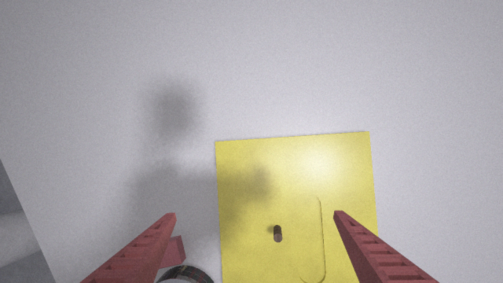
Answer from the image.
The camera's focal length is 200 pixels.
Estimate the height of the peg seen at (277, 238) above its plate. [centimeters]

2.4

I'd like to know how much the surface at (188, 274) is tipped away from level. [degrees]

90

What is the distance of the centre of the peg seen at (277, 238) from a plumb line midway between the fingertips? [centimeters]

6.3

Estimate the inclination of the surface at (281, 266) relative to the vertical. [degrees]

90

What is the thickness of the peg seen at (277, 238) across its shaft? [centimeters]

0.9

